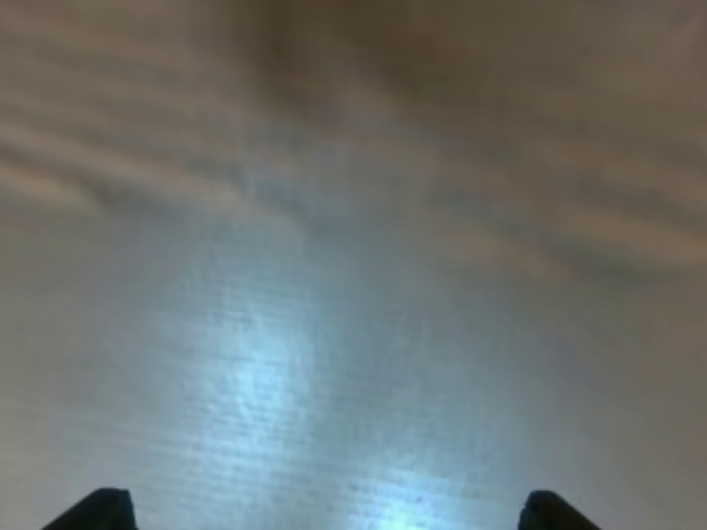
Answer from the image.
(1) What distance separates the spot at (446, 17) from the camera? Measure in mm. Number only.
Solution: 179
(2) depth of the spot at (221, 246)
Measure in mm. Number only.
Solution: 195
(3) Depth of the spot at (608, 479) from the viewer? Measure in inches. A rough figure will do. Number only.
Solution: 8
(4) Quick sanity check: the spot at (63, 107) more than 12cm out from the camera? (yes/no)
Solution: Yes
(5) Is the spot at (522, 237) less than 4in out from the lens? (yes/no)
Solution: No
